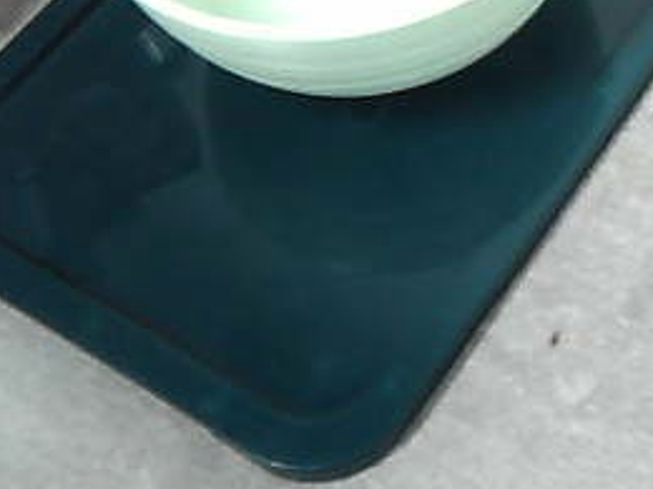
Q: What's the camera depth reading for the spot at pixel (124, 61) in centimetres? No need to be exact.
A: Around 34 cm.
Q: Which one is farther, camera-wise: the spot at pixel (69, 76) or the spot at pixel (526, 201)?
A: The spot at pixel (69, 76), it's more distant.
Q: From this vantage point, how far off is the spot at pixel (121, 422) in centimetres? No need to be exact.
A: Its depth is about 29 cm.
Q: Tell me the distance from the camera to the spot at pixel (46, 71). Answer in centimetres. No need to be exact.
A: Roughly 34 cm.
Q: If you measured straight from the spot at pixel (124, 61) to the spot at pixel (121, 422) with a ruler, what would you get in centimetres? No need to be exact.
A: That's roughly 11 cm.
Q: Distance from the spot at pixel (599, 430) to the spot at pixel (46, 71) in centimetres? No need to be exact.
A: About 19 cm apart.
Q: The spot at pixel (480, 399) is how far from the camera in centimetres? No need to be exact.
A: Close to 27 cm.
